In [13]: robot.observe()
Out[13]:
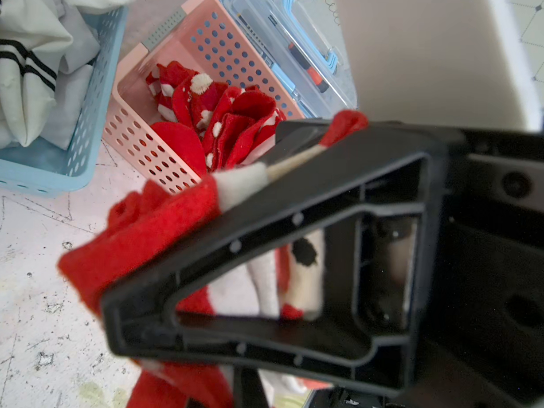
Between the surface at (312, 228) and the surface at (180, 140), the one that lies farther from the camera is the surface at (180, 140).
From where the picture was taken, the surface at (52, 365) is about 230 mm away.
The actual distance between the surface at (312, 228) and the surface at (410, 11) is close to 60 mm.
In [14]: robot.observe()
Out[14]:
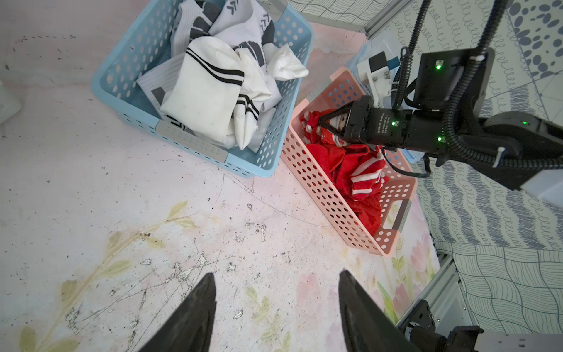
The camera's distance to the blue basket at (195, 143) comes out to 222 mm.
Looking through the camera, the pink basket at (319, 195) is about 362 mm away.
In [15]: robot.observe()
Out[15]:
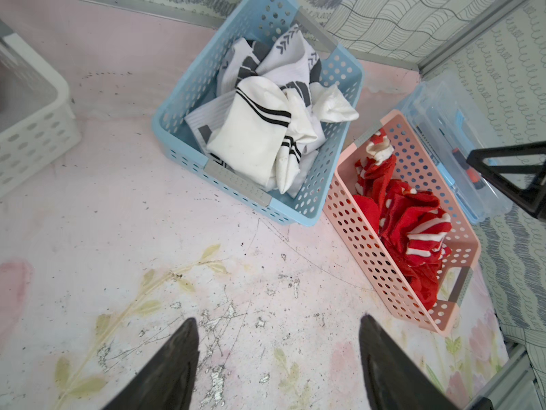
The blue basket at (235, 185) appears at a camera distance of 248 mm.
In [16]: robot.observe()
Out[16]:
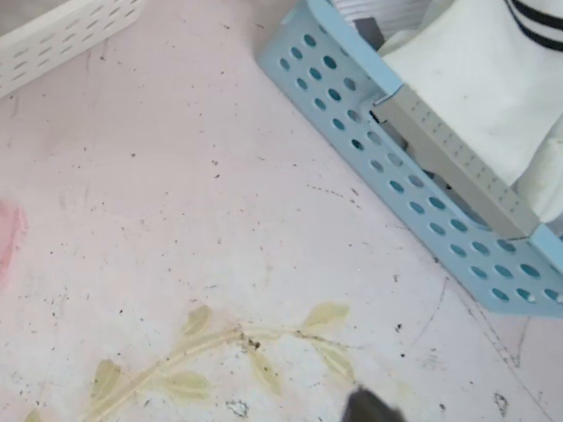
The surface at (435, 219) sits 335 mm from the camera.
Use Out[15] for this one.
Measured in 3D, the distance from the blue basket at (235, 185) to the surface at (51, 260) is 201 mm.
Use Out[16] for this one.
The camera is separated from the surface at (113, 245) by 275 mm.
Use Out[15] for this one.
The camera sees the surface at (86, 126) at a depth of 278 mm.
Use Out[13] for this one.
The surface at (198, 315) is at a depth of 73 mm.
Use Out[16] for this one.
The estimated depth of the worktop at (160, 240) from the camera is 287 mm.
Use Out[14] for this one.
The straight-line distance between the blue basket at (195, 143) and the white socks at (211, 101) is 63 mm.
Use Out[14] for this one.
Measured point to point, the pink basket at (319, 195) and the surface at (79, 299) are 340 mm apart.
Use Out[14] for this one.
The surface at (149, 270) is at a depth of 247 mm.
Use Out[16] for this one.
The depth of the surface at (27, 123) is 261 mm.
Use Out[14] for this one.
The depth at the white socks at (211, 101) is 253 mm.
